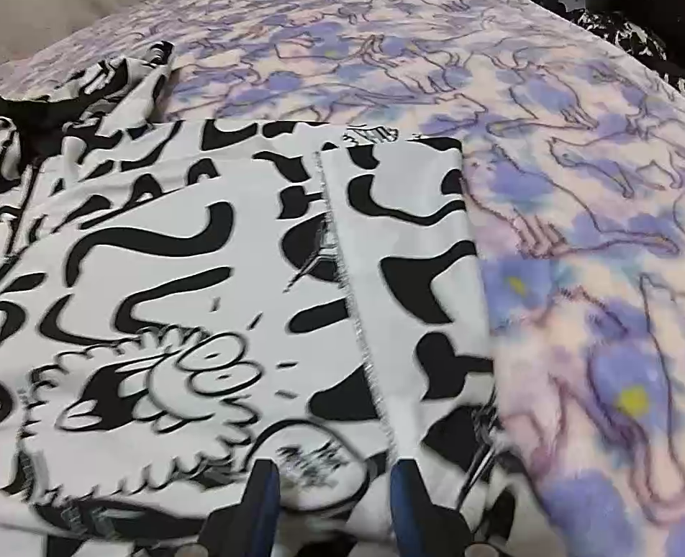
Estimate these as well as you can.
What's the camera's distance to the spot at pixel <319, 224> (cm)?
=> ~22.9 centimeters
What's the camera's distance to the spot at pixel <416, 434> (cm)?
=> ~13.7 centimeters
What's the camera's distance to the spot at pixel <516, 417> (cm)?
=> ~14.8 centimeters
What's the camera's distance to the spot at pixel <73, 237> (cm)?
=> ~26.0 centimeters
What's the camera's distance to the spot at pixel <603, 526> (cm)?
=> ~11.1 centimeters
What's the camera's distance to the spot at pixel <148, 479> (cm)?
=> ~13.9 centimeters
